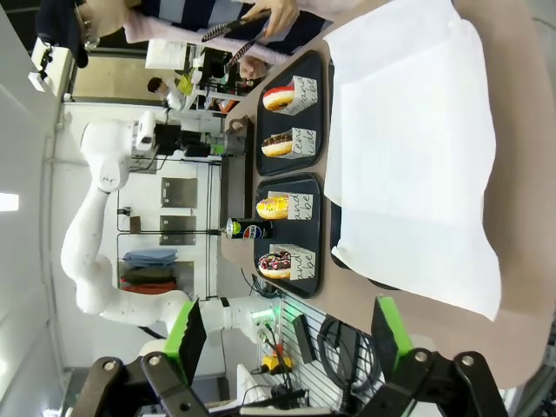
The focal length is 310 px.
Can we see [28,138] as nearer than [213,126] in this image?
Yes

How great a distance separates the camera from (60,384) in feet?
9.89

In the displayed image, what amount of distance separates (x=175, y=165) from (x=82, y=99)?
5.392 ft

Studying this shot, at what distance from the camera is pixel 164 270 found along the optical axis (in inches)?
150.97

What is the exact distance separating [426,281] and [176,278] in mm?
3933

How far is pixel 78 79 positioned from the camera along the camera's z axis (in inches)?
134.50

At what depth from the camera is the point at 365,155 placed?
1.542 feet

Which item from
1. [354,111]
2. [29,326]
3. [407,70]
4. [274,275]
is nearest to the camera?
[407,70]

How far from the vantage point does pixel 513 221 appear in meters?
0.28

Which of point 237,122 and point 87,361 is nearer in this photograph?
point 237,122

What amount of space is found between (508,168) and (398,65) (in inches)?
9.02

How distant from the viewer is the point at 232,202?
1125 mm

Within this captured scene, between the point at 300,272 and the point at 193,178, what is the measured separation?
3.72 m

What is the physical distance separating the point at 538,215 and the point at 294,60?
0.63 metres

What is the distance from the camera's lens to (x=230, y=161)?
1.18 m

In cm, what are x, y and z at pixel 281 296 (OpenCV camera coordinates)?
(1.1, 28.9, 108.5)

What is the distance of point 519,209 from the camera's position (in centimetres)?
26.8

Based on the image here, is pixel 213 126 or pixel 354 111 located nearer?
pixel 354 111

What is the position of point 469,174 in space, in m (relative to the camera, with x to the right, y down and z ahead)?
(0.217, -0.046, 0.311)

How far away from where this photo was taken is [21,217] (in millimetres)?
2574

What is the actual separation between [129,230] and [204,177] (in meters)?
1.23

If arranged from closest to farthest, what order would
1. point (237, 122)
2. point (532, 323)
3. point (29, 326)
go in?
point (532, 323) → point (237, 122) → point (29, 326)

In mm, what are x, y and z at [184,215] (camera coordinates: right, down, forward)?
(-1243, 4, 4035)
